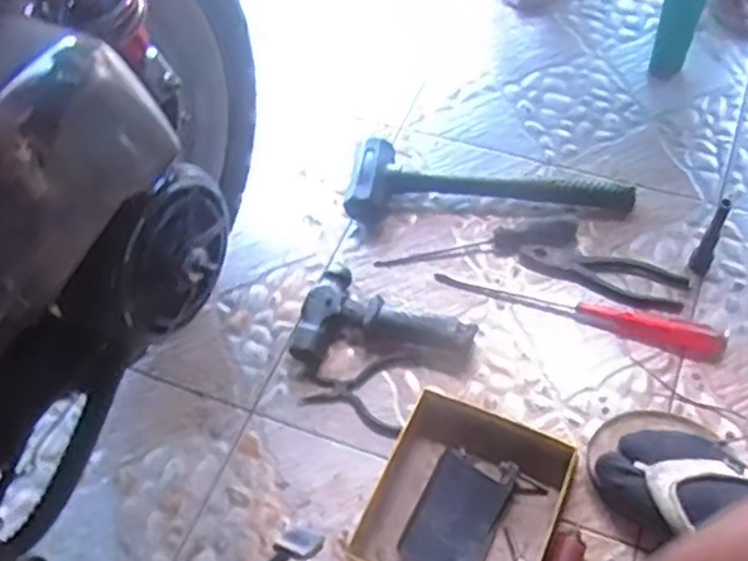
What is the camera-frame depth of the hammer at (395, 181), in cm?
93.5
